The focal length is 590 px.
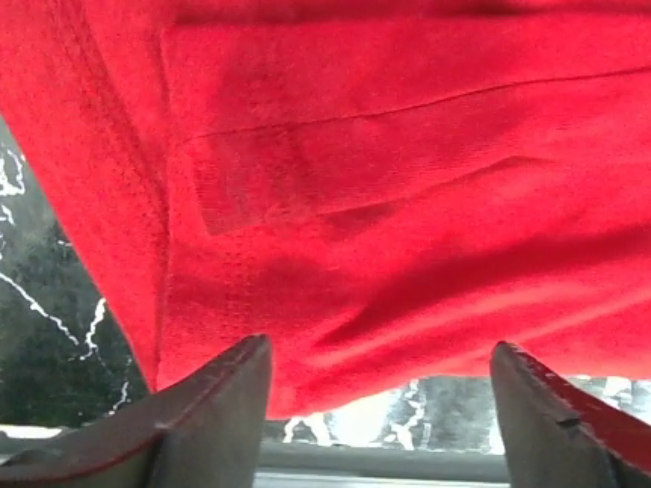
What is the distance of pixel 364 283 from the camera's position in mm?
180

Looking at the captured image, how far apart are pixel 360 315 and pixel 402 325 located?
14 mm

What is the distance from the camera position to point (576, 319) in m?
0.168

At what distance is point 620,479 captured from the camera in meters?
0.067

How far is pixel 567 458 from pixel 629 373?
0.119 meters

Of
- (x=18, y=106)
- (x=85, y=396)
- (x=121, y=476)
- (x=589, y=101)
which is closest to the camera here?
(x=121, y=476)

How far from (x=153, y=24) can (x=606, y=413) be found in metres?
0.134

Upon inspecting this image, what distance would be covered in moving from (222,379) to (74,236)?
9.2cm

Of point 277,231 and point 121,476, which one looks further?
point 277,231

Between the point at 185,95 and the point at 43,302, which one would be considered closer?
the point at 185,95

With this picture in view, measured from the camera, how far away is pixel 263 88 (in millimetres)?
143

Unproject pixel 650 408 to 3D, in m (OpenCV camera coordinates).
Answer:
(0.133, 0.067, 0.224)

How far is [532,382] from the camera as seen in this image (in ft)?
0.358

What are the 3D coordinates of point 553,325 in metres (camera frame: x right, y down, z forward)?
(0.068, 0.024, 0.170)

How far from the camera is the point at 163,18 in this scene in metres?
0.150

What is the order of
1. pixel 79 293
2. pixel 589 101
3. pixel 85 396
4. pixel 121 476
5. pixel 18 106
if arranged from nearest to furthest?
1. pixel 121 476
2. pixel 589 101
3. pixel 18 106
4. pixel 79 293
5. pixel 85 396

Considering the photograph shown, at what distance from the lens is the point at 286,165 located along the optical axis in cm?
14.3

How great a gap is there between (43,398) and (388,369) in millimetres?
126

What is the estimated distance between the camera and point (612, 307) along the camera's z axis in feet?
0.543

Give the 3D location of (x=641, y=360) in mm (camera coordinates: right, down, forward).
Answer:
(103, 38, 180)

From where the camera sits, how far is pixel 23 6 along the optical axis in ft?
0.494

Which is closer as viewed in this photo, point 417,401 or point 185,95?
point 185,95

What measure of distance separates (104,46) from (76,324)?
93mm
